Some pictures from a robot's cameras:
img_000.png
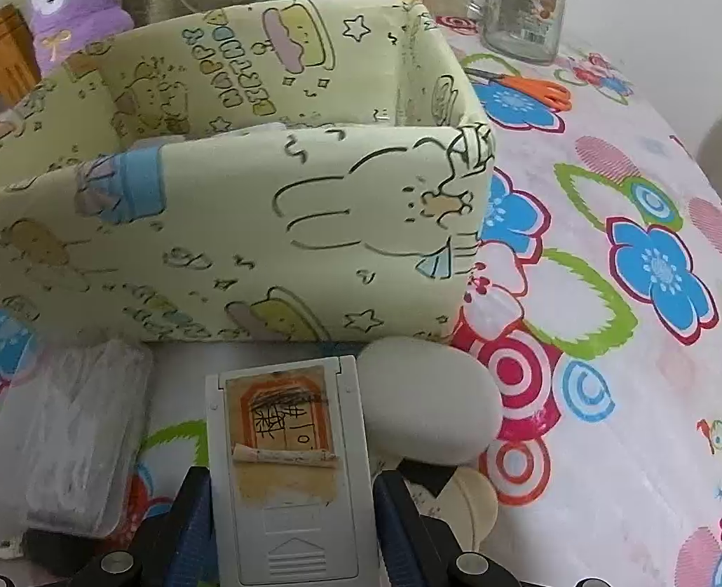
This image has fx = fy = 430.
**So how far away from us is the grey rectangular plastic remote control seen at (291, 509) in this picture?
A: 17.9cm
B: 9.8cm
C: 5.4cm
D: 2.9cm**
B

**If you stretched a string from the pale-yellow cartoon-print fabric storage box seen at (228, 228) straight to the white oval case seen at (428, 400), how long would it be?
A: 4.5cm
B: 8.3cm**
B

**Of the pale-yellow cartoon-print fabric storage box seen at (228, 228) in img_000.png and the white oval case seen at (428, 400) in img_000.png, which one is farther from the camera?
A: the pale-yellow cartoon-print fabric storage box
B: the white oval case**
B

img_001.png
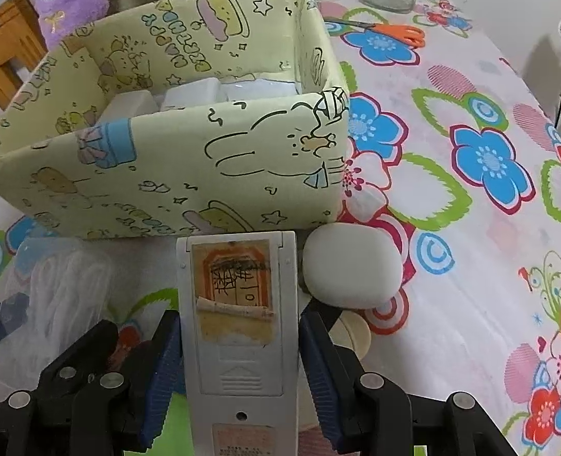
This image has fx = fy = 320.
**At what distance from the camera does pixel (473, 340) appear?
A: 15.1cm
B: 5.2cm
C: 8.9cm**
A

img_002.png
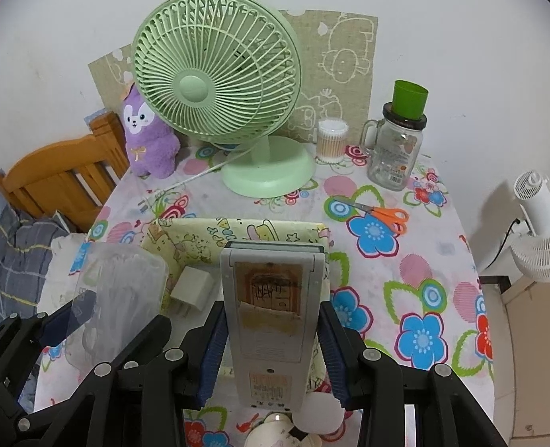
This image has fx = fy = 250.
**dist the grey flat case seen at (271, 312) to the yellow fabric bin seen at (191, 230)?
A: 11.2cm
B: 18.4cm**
B

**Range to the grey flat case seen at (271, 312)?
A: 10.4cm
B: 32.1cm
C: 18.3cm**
A

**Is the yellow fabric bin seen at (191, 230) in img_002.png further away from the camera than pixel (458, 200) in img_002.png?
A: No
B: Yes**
A

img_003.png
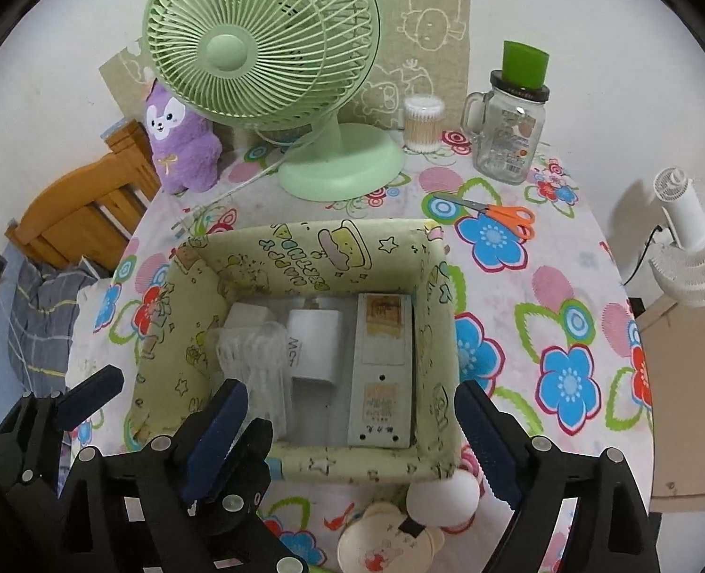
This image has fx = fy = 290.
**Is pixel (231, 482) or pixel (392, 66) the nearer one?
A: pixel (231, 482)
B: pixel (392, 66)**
A

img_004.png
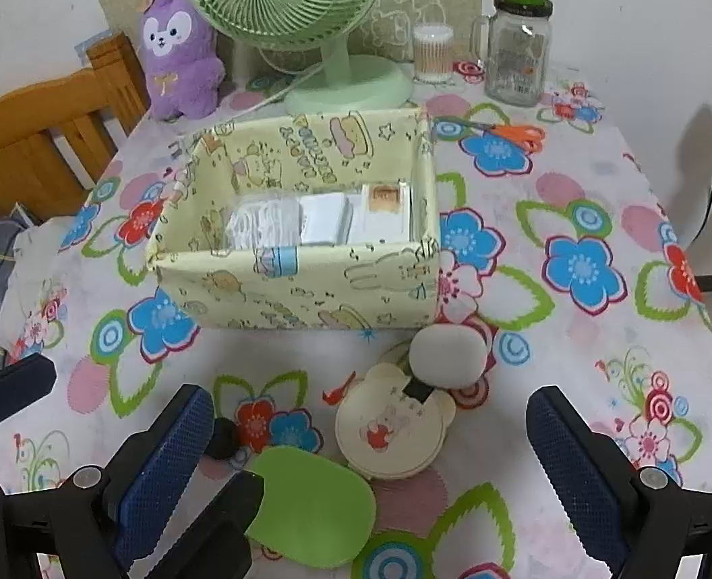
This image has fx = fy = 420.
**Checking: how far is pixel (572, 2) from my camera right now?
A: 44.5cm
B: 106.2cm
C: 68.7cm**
A

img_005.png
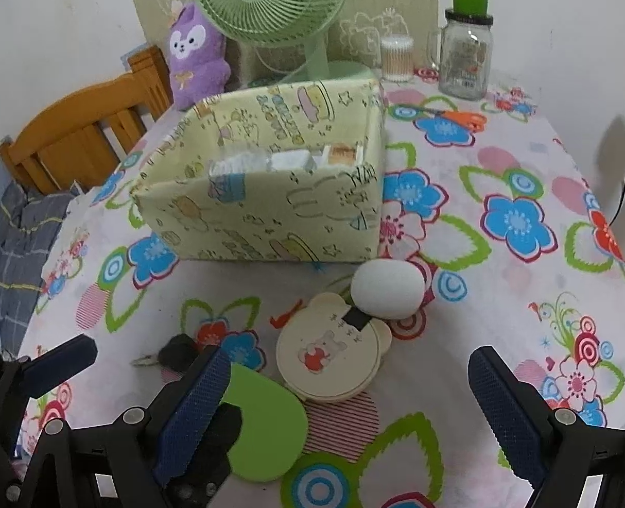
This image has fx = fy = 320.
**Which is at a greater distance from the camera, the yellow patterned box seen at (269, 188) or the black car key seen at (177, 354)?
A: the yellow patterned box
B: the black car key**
B

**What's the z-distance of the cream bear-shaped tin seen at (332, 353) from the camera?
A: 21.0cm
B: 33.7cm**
A

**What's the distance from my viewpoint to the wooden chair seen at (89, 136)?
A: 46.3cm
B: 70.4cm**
B

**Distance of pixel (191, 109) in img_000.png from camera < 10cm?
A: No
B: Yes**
A

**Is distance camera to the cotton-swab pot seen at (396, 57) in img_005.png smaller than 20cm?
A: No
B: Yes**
A

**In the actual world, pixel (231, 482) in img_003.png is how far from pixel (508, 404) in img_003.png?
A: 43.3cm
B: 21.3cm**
B

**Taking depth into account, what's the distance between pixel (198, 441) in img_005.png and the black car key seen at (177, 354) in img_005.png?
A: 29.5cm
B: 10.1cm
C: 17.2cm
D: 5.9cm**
C

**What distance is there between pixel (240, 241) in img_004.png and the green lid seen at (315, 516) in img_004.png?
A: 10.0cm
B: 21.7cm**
B

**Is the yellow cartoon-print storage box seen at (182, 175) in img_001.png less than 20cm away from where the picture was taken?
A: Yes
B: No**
A

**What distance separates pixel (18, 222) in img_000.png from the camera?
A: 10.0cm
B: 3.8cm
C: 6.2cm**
A

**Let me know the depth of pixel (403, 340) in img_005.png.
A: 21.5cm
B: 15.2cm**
A

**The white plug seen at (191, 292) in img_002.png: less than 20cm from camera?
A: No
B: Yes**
A

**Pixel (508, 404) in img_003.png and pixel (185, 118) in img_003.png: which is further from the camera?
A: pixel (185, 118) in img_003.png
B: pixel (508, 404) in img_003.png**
A

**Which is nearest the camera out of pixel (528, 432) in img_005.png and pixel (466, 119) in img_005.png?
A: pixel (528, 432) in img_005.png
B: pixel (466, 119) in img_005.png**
A

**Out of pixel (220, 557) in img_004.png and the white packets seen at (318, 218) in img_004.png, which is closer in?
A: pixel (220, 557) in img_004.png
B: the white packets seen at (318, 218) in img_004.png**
A

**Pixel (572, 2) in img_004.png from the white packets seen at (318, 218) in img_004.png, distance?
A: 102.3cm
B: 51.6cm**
B

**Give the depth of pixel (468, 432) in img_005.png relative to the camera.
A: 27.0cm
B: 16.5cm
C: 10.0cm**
B

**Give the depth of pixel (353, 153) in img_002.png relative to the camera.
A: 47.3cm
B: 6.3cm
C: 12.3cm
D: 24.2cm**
A

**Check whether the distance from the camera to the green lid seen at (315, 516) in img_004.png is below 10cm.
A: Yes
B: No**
B

